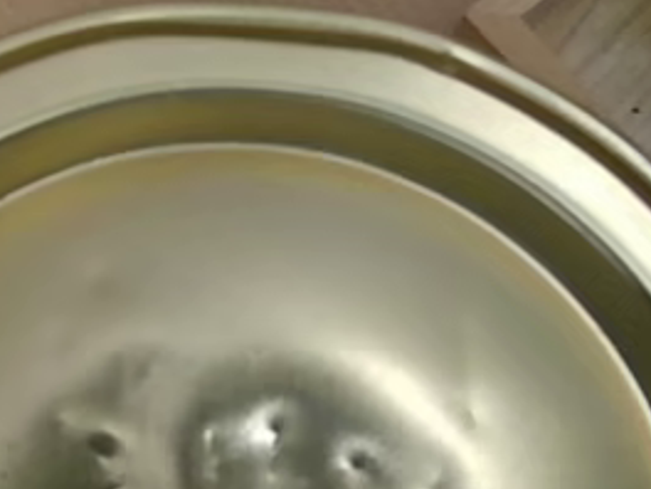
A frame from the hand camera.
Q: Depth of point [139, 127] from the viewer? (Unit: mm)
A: It's roughly 136 mm from the lens.
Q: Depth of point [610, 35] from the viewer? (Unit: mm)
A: It's roughly 211 mm from the lens.
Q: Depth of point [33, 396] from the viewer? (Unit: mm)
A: It's roughly 127 mm from the lens.
